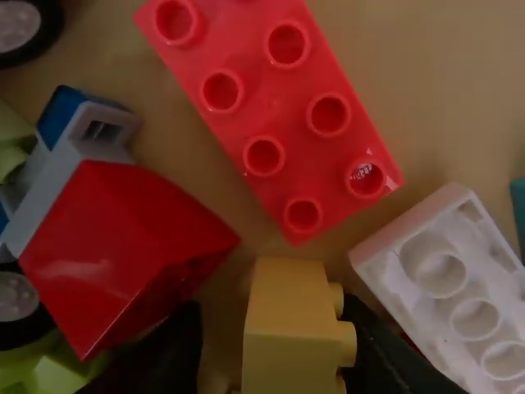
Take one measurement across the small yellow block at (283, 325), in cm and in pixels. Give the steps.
Actual span: about 2.4 cm
Endpoints: (244, 325), (353, 325)
Span in the image = 353 - 244 = 109 px
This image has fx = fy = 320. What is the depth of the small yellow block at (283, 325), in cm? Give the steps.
Distance = focal length * actual span / span in the image = 320 * 2.4 / 109 = 7.0 cm
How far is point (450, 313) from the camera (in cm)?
8.0
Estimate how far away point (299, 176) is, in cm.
7.5
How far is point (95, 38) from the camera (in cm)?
7.9
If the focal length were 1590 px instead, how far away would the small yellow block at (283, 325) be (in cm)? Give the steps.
Distance = focal length * actual span / span in the image = 1590 * 2.4 / 109 = 35.0 cm
